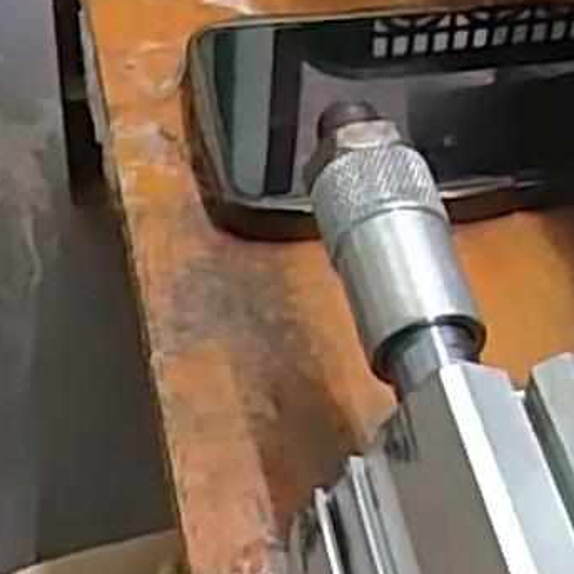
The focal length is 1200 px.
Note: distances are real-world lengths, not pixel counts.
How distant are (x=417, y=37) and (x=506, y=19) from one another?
3.1 cm

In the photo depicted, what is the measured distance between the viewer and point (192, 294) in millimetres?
299

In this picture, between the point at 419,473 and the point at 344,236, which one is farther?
the point at 344,236

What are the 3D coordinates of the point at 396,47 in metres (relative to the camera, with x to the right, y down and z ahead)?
(0.037, -0.081, 0.403)

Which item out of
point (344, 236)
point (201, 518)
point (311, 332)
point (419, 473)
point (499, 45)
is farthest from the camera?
point (499, 45)

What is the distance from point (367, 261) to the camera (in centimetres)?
22.4

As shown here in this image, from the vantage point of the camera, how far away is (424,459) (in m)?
0.17

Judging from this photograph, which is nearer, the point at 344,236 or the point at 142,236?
the point at 344,236

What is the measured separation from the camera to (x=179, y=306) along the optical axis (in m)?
0.30

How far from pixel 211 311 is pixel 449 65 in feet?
0.54

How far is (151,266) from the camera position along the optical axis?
0.998ft

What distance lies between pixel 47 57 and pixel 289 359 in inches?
49.38

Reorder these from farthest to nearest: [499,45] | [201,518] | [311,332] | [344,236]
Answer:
[499,45]
[311,332]
[201,518]
[344,236]

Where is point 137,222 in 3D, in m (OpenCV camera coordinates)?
(-0.039, -0.017, 0.313)

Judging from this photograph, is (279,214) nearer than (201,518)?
No

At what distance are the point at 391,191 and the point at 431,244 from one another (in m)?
0.01

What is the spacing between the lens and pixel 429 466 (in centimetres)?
16.9

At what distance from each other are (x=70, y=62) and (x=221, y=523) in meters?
0.93

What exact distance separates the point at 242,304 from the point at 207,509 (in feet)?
0.19

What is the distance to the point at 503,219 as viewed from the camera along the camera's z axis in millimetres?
320

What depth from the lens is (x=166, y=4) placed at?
0.37m

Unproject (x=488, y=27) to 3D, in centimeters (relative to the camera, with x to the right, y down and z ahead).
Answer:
(6.9, -8.9, 40.5)

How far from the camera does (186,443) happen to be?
0.27 meters
